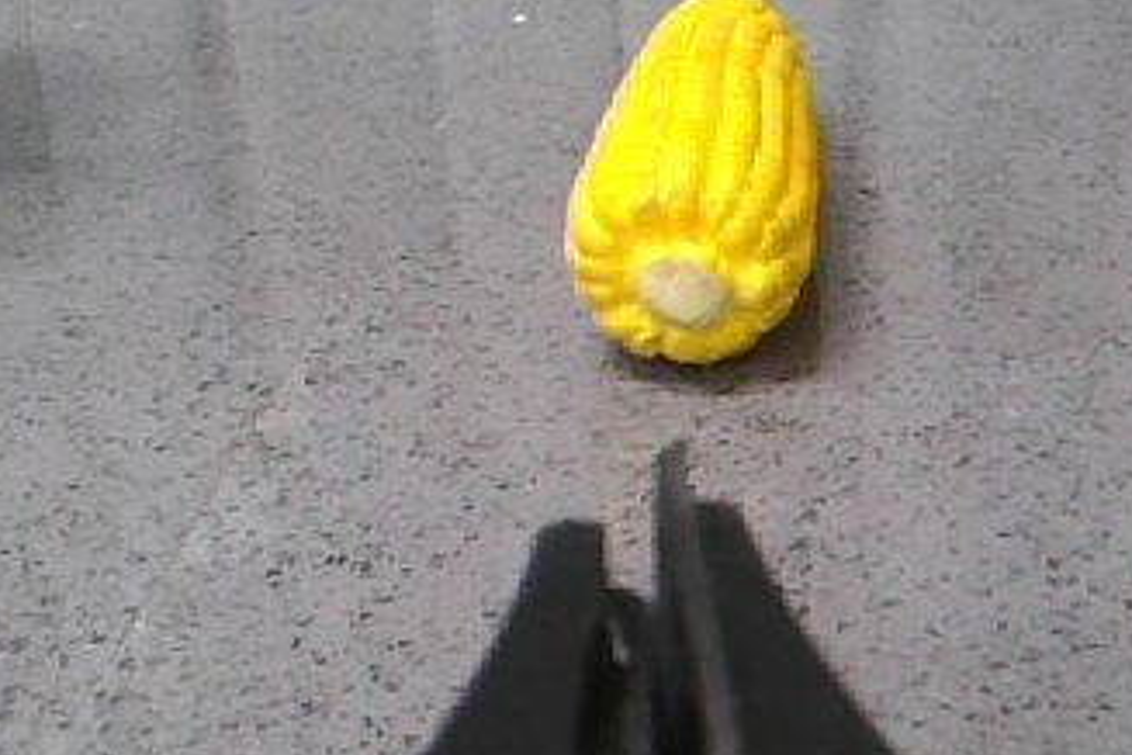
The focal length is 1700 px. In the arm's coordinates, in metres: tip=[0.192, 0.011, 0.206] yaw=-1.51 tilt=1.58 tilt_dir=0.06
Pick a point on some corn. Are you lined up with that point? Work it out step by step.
Corn: pixel (701, 174)
Spot straight below the gripper: below the picture
Offset right in the picture ≈ 0.008 m
Offset up in the picture ≈ 0.219 m
Picture right, in the arm's axes = (cos(yaw), sin(yaw)) = (cos(-1.51), sin(-1.51)) = (0.061, -0.998)
Picture up, in the arm's axes = (-sin(yaw), cos(yaw)) = (0.998, 0.061)
Move = offset right × picture right + offset up × picture up = 0.008 × (0.061, -0.998) + 0.219 × (0.998, 0.061) = (0.219, 0.005) m
Goal = tip + move = (0.192, 0.011) + (0.219, 0.005) = (0.411, 0.016) m
Length of the move = √(0.219² + 0.005²) = 0.219 m
Lined up (within 0.02 m)? 0.219 ≥ 0.02, so no
